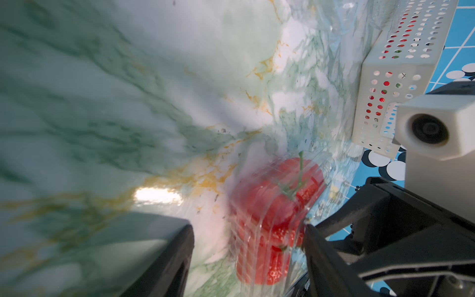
left or right of the jaws: the white perforated basket @ (385,77)
right
What's the camera depth reading for the white perforated basket @ (385,77)? In centimetres, please. A rough figure will do.
25
How big a vertical shift, in the tool frame, aims the gripper at the white perforated basket @ (385,77)? In centimetres, please. A rough figure will do.
5 up
